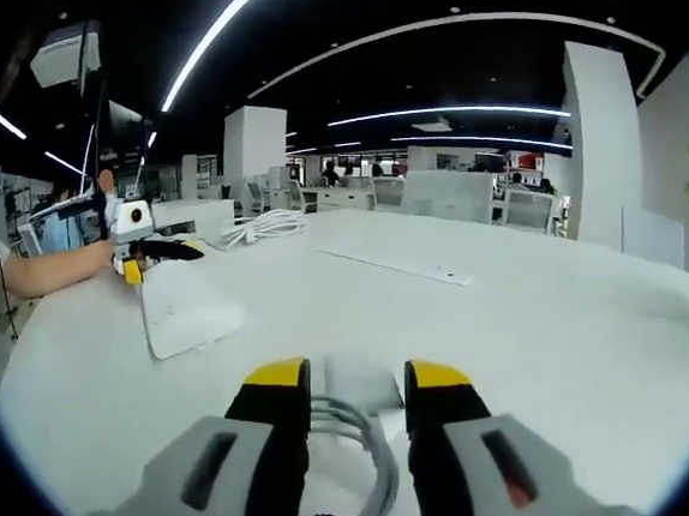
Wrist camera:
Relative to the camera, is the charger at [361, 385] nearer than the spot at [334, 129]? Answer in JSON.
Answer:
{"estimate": true}
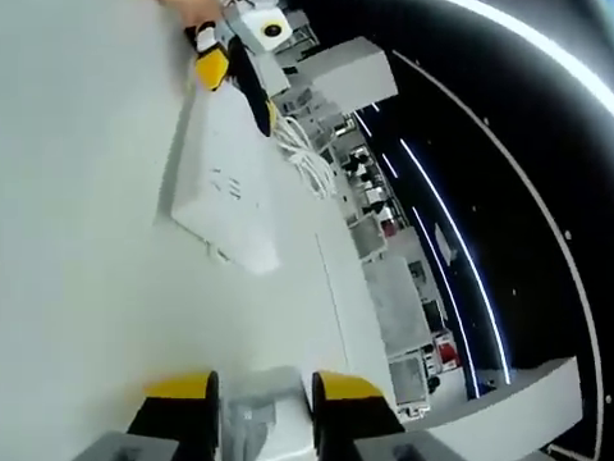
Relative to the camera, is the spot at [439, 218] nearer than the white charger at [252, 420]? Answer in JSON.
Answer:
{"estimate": false}
